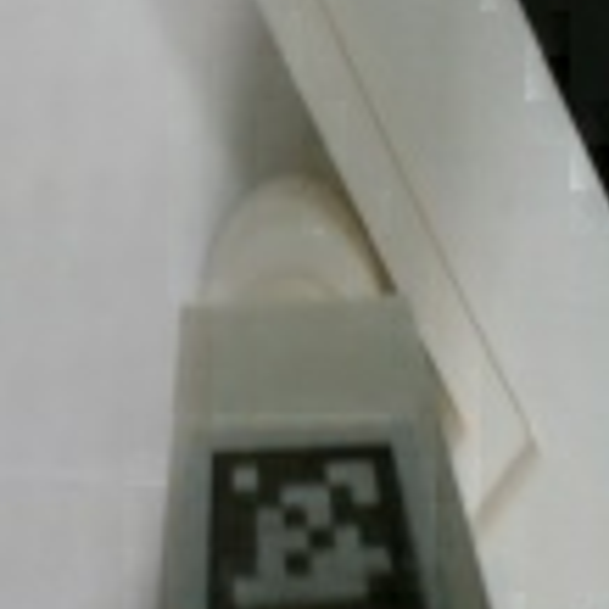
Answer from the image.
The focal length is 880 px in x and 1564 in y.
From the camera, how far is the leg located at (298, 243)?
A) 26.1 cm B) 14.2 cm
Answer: B
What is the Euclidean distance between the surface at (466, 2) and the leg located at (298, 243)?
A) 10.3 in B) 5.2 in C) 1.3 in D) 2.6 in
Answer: C
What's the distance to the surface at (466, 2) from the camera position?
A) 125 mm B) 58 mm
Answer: A
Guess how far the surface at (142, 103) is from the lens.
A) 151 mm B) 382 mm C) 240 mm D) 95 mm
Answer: A
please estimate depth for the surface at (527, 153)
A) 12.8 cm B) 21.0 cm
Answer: A
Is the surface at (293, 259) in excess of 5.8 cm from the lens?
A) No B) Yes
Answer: B
